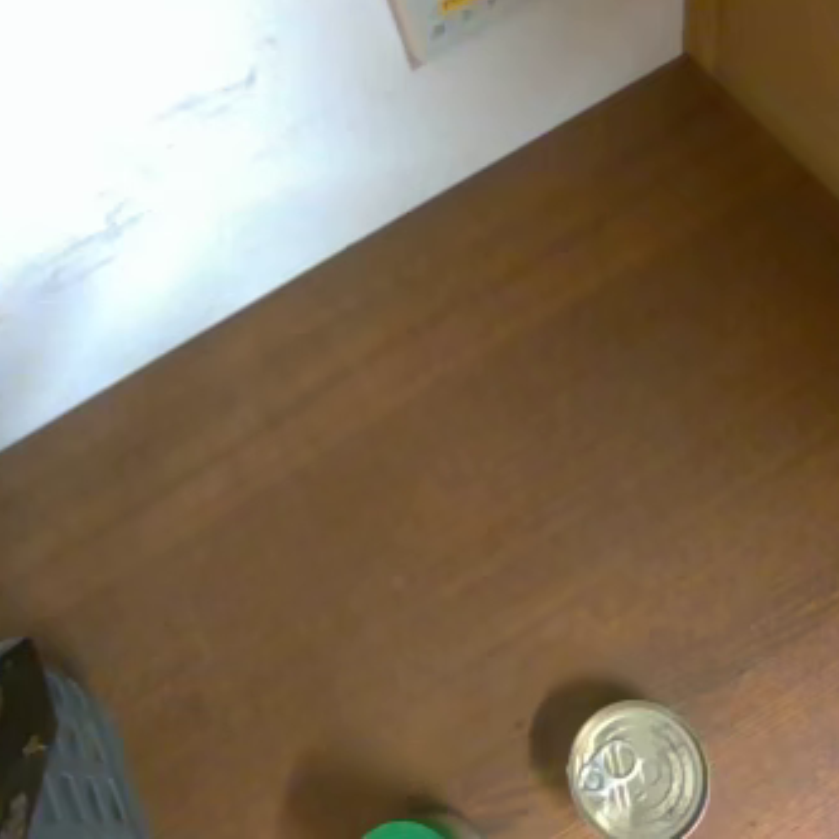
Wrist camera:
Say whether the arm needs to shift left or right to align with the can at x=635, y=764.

Measured against the claw, the can at x=635, y=764 lies right.

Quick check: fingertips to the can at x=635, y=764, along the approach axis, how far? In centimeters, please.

Along where the gripper points, the separation between its tips and the can at x=635, y=764 is 24.6 centimeters.

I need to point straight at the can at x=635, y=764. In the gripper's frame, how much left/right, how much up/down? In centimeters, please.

To center the can at x=635, y=764 on the tool axis, the gripper moves 8.3 centimeters right and 30.2 centimeters down.

